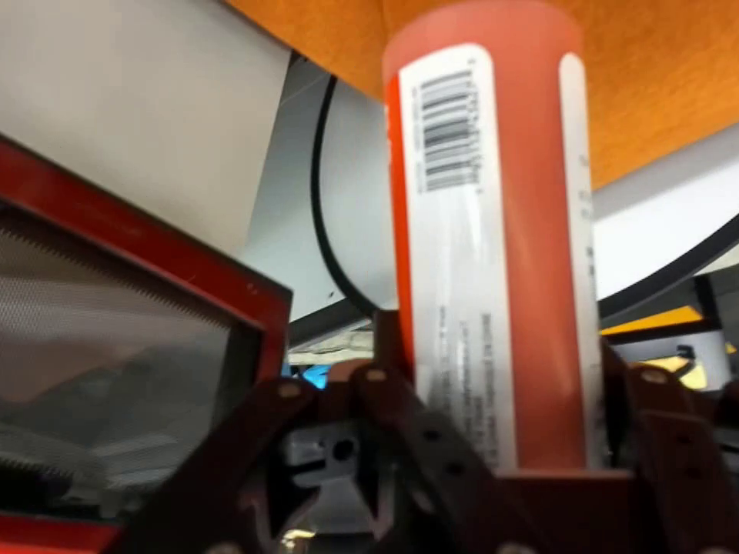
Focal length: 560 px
Checking: how far is pixel (32, 204) from my camera right now?
0.409 m
From the camera, how far is pixel (284, 173)?
1.417 m
what depth is pixel (374, 30) at
0.942 m
Looking at this photo, is pixel (573, 315) or pixel (663, 182) farther from where the picture was taken?
pixel (663, 182)
Say how far pixel (663, 182) is from pixel (32, 204).
0.674 m
Kindly provide the distance between pixel (284, 173) and pixel (345, 109).
0.219 m
Find the distance between pixel (345, 109) and the camera.
1.354 m
Tell me the distance from the camera to pixel (686, 255).
0.680 m
